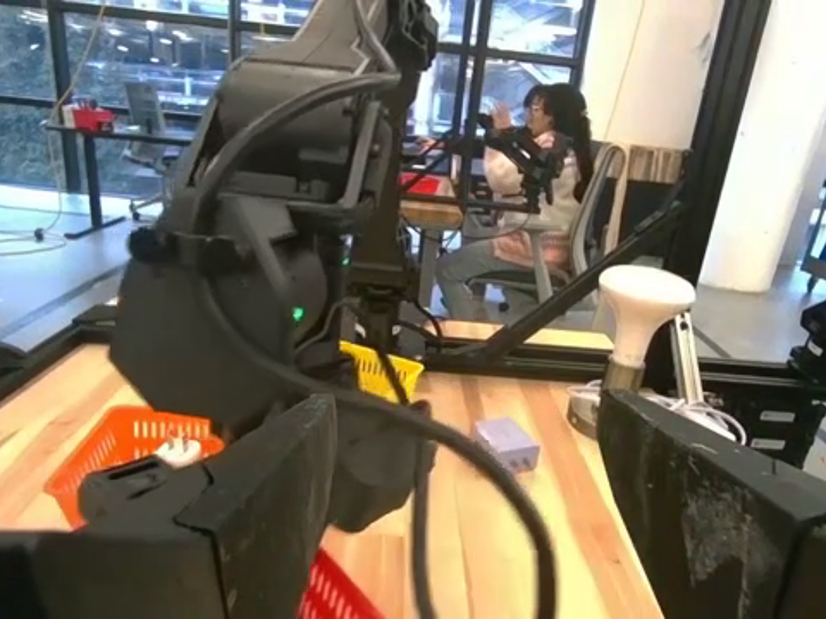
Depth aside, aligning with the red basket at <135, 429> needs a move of 25 centimeters left and 19 centimeters down.
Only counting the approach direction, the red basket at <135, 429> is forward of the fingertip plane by 29 centimeters.
